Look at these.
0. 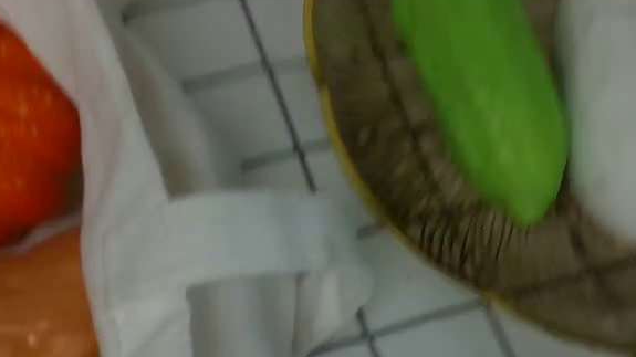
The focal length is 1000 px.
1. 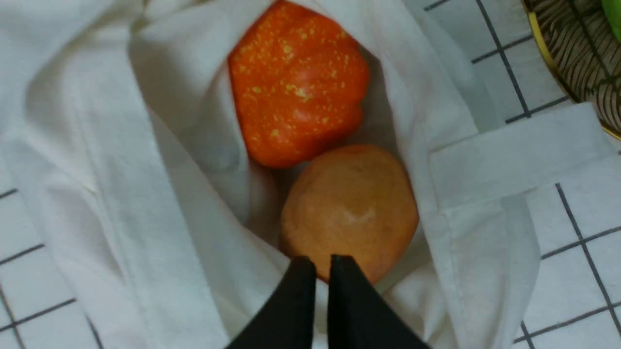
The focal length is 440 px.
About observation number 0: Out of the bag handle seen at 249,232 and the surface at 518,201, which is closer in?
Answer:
the bag handle seen at 249,232
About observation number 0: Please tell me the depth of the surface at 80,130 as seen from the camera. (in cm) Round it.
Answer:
30 centimetres
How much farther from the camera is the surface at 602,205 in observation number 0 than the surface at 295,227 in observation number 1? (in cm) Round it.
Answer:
16 centimetres
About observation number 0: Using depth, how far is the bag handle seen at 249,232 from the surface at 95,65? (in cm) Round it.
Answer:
7 centimetres
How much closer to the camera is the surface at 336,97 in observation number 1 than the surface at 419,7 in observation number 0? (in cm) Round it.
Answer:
18 centimetres
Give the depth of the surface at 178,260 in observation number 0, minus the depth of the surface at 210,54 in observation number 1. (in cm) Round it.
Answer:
8 centimetres
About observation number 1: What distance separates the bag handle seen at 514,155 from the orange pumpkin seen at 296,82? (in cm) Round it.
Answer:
10 centimetres
